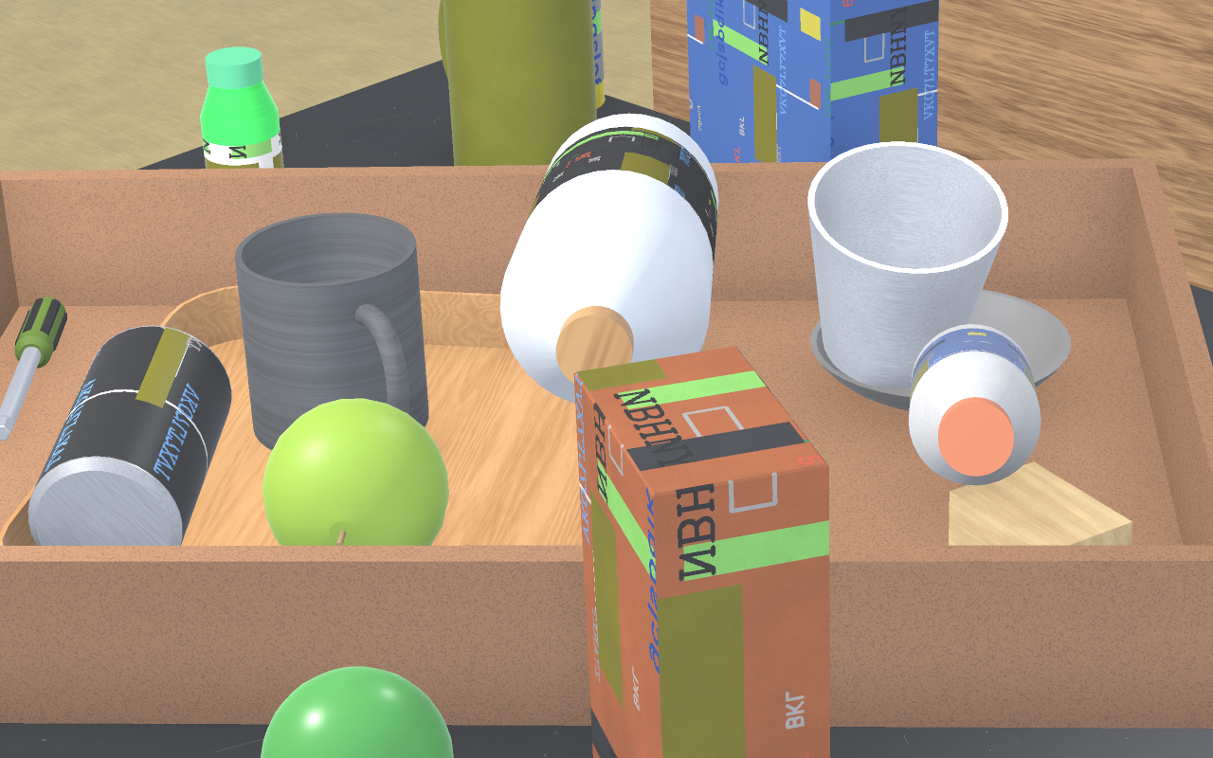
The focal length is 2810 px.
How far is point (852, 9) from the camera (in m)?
1.415
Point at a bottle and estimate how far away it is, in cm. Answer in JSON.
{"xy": [613, 253], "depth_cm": 113.8}
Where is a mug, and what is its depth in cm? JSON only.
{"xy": [330, 320], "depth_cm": 126.9}
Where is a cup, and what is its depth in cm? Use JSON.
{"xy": [900, 229], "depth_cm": 132.4}
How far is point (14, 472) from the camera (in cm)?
131.0
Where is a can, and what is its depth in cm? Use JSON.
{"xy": [134, 443], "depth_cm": 118.6}
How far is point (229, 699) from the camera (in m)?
1.113
